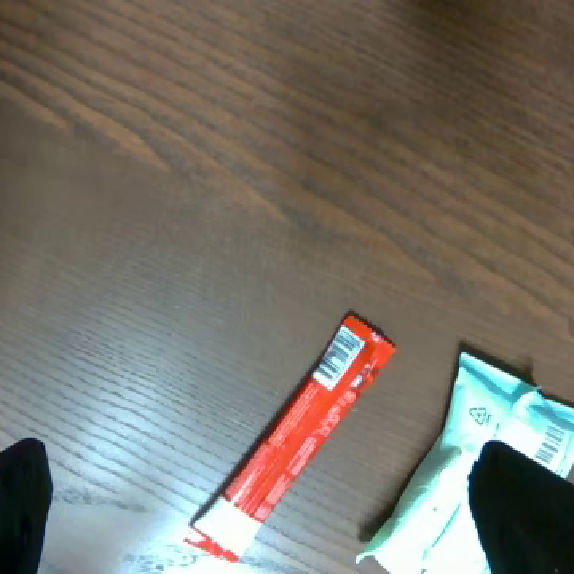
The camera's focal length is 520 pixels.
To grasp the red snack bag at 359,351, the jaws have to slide right.
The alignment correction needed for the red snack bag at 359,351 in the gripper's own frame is 57 millimetres right and 84 millimetres down.
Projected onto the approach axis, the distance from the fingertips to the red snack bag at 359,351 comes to 169 millimetres.
